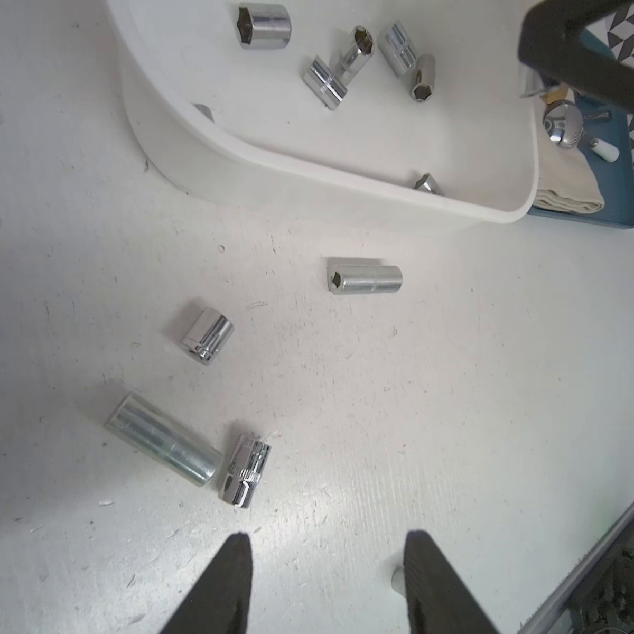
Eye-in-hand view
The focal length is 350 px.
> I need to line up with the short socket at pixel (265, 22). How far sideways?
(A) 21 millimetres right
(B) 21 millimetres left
B
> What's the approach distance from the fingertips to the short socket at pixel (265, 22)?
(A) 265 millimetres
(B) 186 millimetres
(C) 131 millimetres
B
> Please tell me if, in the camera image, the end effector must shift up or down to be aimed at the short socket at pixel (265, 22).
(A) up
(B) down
A
